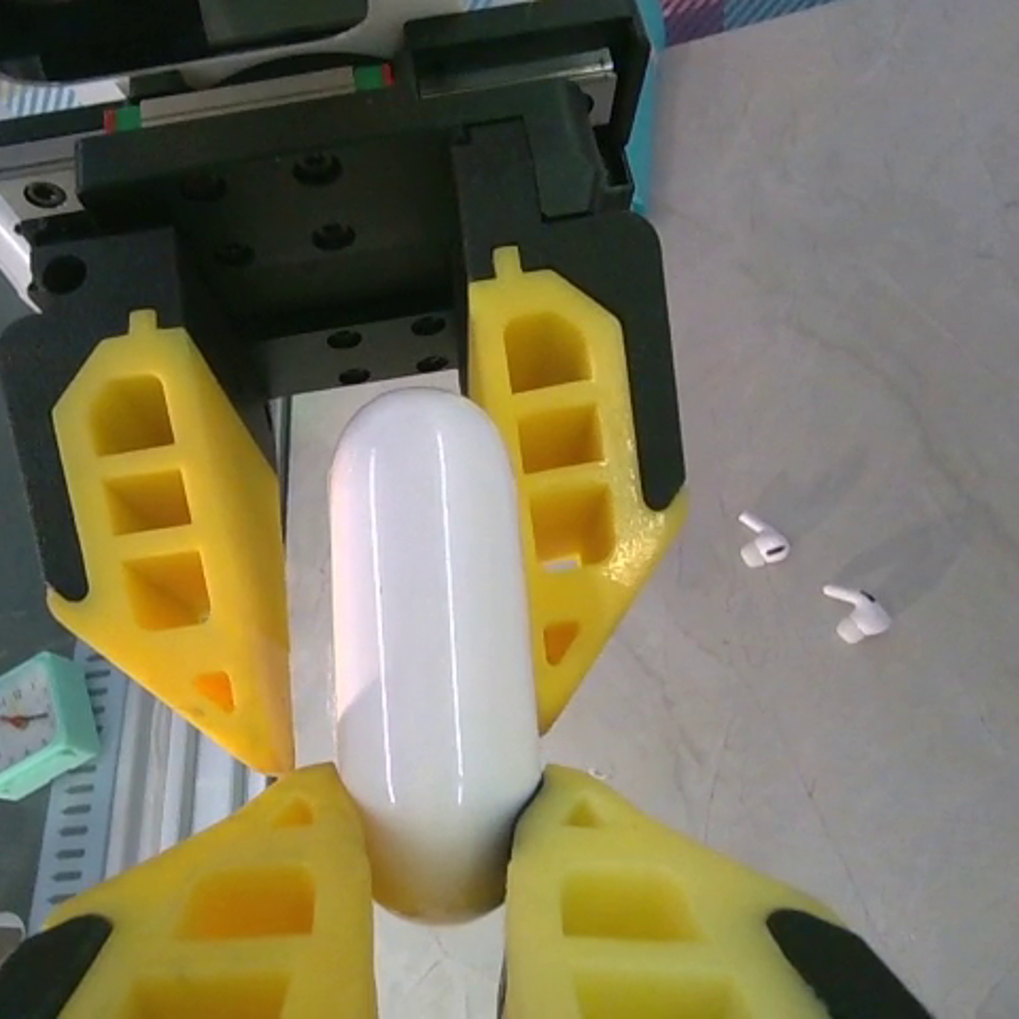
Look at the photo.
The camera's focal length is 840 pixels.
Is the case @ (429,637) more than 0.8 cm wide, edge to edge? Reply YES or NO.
YES
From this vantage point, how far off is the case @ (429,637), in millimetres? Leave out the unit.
84
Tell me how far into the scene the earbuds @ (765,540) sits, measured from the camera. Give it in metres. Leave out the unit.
0.416
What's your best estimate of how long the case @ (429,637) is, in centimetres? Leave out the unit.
5.4
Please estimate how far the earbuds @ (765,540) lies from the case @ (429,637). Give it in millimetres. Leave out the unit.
373
